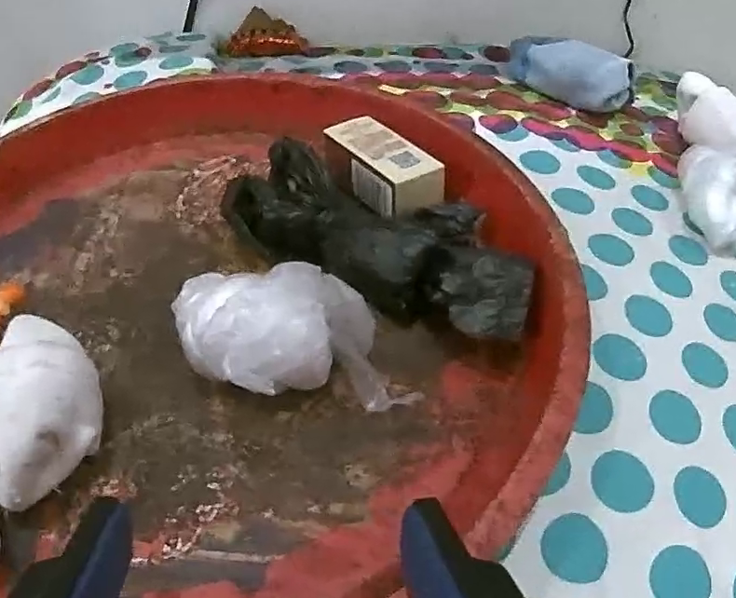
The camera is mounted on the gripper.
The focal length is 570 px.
Measured from the camera, is the spot at pixel 441,223 farther than the spot at pixel 204,287?
Yes.
From the camera's point of view, is the spot at pixel 295,229 more than 300 millimeters away?
No.
How far off is the spot at pixel 232,173 from whoever took this picture?
About 302 millimeters.
depth from camera for the spot at pixel 119,401
About 194 millimeters.
How do the spot at pixel 95,61 and the spot at pixel 386,419 compare, which is closer to the camera?
The spot at pixel 386,419.
